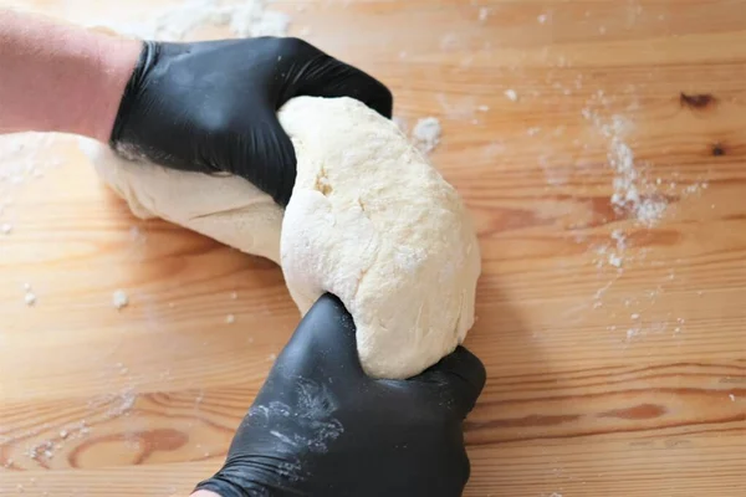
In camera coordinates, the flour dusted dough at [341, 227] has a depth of 706mm.
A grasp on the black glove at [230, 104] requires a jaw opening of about 85mm.
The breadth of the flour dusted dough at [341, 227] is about 128mm.
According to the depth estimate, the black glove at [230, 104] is 748mm from the camera.
